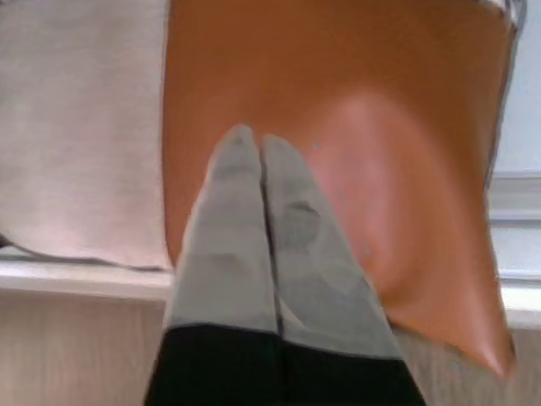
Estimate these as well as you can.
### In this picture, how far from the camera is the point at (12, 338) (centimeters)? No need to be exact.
59 cm

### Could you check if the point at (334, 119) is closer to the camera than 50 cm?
yes

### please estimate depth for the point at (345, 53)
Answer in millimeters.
274 mm

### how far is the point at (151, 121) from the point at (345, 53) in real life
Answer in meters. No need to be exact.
0.12 m

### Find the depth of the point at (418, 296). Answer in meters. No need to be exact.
0.30 m

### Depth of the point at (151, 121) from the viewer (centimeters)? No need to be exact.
31 cm

